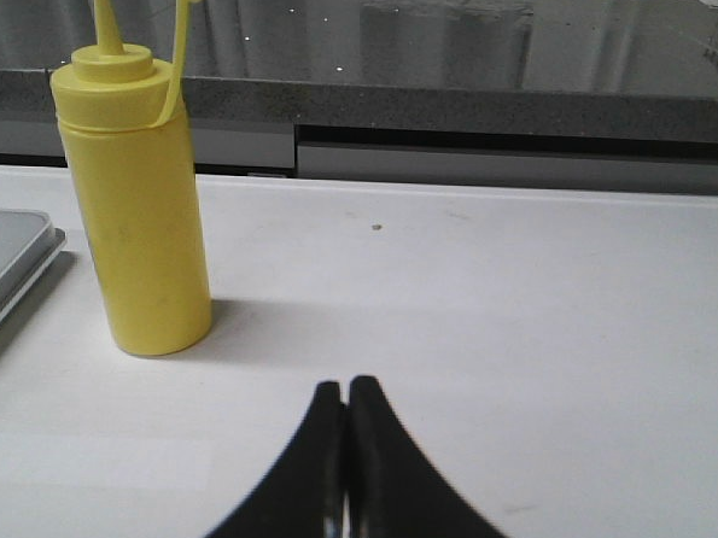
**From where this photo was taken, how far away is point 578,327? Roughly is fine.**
That's 40 centimeters.

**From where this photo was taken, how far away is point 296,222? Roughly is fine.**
That's 51 centimeters.

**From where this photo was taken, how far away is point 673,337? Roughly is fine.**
That's 39 centimeters.

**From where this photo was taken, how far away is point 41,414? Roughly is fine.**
That's 32 centimeters.

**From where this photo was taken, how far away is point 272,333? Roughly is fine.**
That's 38 centimeters.

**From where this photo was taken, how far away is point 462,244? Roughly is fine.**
That's 49 centimeters.

